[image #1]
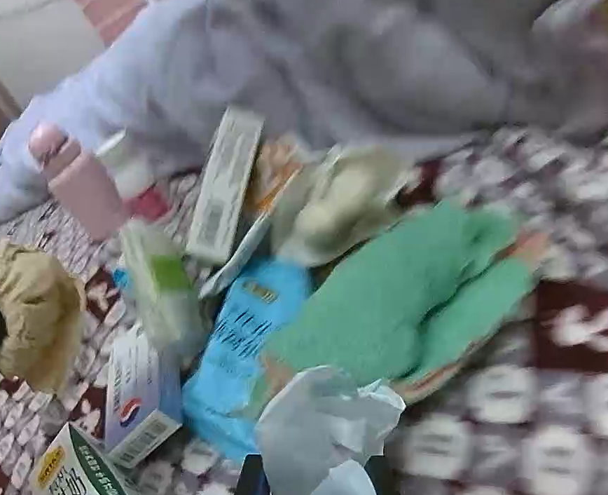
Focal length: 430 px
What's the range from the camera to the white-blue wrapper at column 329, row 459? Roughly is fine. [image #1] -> 10 cm
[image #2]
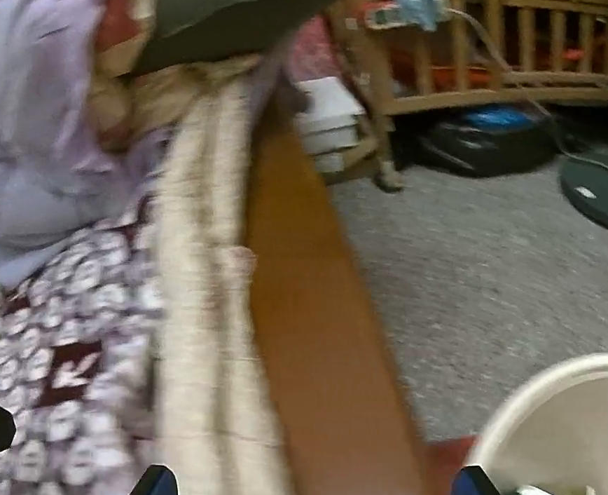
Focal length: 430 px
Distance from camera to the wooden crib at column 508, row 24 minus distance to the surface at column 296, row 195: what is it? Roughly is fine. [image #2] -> 51 cm
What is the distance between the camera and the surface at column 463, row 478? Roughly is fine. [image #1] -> 13 cm
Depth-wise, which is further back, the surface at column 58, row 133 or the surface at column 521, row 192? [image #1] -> The surface at column 58, row 133
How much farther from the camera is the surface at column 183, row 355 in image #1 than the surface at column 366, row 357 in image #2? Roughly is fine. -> 3 cm
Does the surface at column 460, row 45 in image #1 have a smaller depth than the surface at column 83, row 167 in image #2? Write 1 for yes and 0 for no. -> 1
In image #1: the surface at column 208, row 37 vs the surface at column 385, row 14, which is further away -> The surface at column 208, row 37
